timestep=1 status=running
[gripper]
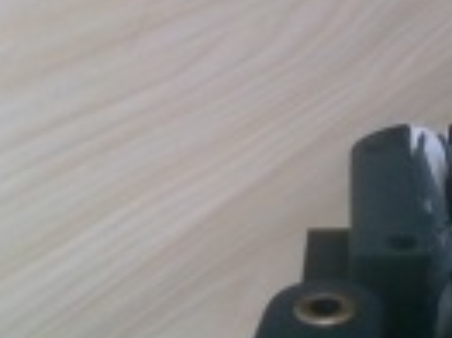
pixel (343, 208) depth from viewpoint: 31.9 centimetres
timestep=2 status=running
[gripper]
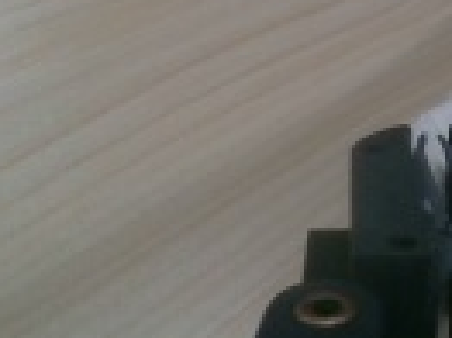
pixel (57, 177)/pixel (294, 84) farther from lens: pixel (294, 84)
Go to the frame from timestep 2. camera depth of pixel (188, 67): 26.5 centimetres
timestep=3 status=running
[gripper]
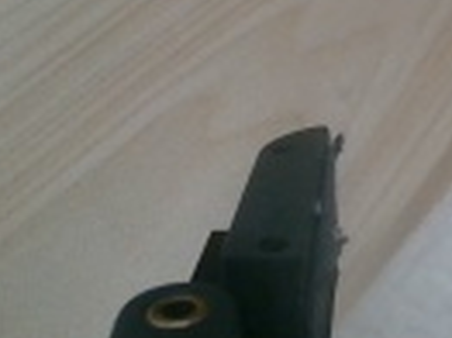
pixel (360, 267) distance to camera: 17.0 centimetres
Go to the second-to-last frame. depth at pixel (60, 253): 21.0 centimetres
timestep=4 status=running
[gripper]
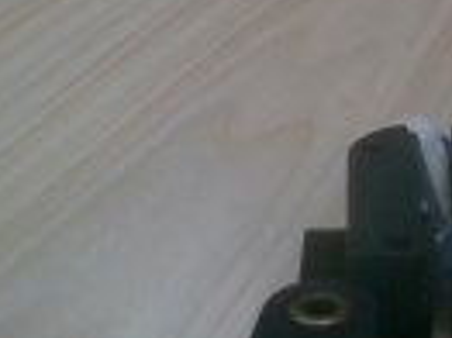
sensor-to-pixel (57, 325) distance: 18.1 centimetres
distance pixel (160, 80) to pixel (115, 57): 1.5 centimetres
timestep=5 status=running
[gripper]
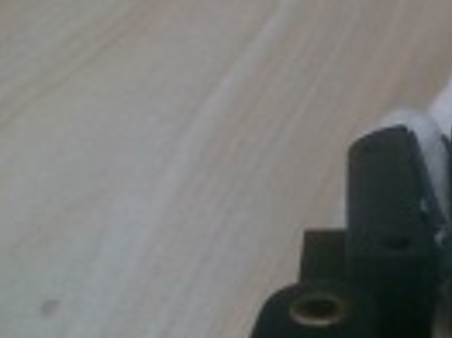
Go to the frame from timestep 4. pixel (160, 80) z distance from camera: 21.9 centimetres
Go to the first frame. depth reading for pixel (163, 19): 41.4 centimetres
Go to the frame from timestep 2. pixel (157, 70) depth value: 26.2 centimetres
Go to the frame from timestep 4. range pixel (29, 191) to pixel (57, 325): 3.6 centimetres
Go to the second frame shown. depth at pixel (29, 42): 26.1 centimetres
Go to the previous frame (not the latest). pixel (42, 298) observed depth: 18.4 centimetres
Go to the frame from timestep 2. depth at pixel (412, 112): 26.8 centimetres
